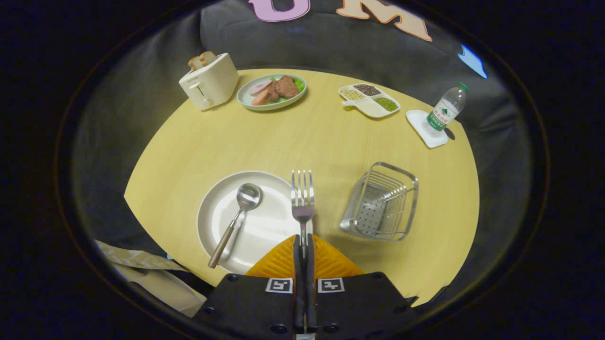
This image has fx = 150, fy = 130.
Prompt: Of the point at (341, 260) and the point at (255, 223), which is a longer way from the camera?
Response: point at (255, 223)

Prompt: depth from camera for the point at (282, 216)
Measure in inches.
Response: 10.2

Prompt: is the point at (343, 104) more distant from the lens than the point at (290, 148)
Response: yes

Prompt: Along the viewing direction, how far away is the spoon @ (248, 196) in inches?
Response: 10.5

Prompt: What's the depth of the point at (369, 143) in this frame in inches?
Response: 12.8

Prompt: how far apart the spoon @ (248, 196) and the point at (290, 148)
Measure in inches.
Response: 5.7

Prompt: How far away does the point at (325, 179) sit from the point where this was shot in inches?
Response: 11.6

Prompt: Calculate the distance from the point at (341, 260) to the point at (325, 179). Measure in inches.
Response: 8.3

